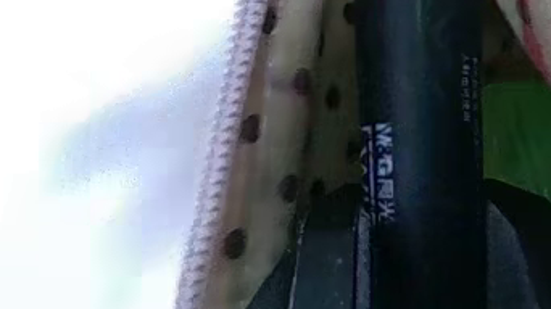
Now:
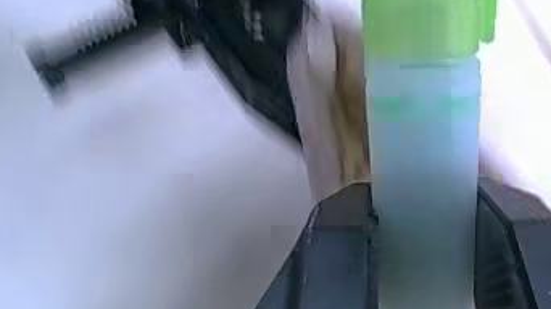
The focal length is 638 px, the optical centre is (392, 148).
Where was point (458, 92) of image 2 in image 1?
moved
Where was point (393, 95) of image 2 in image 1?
moved
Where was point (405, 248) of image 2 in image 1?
moved
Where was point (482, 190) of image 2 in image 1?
on the gripper
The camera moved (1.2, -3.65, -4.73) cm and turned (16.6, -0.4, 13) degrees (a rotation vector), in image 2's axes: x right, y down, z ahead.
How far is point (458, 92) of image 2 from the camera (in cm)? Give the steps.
Same point in image 1: it moved, so can't triangulate
Depth by eye ≈ 8.6 cm
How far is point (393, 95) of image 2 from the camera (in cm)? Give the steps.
Same point in image 1: it moved, so can't triangulate
Depth by eye ≈ 8.6 cm
